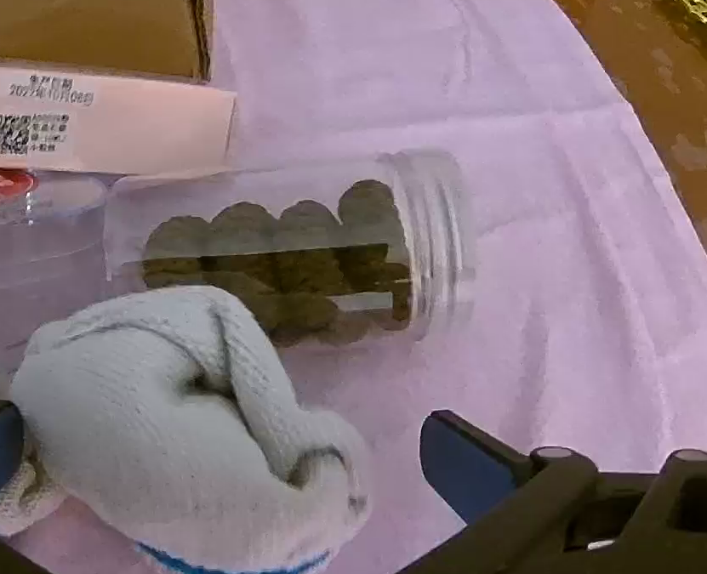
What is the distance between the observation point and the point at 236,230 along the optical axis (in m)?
0.163

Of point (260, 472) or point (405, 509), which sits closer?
point (260, 472)

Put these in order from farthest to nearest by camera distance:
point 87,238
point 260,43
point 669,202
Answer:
point 260,43 > point 669,202 > point 87,238

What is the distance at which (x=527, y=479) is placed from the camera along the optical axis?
9.4 centimetres

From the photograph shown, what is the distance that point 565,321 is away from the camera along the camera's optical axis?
0.195 m

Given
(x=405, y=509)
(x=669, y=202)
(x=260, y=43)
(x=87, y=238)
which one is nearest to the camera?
(x=87, y=238)

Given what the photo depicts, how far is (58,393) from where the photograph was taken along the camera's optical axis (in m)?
0.114

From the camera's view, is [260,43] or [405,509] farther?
[260,43]

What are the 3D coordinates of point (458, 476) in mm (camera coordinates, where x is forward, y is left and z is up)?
(122, -22, -37)

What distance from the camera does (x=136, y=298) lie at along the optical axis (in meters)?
0.123

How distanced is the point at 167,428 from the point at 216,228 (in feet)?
0.217

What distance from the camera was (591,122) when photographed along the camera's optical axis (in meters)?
0.240

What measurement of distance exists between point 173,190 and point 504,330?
0.108 m

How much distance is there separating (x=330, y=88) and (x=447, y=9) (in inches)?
3.09

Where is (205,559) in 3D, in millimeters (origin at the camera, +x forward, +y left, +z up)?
(115, 27, -54)

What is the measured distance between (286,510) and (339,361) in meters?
0.074

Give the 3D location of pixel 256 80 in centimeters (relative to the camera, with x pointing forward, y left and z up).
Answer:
(23.9, 3.6, 8.1)

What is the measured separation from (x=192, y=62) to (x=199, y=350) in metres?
0.126

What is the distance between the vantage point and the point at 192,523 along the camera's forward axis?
11.2 cm

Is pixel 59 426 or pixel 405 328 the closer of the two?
pixel 59 426

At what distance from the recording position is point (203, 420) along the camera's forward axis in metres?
0.114

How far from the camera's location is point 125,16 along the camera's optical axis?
0.174 meters
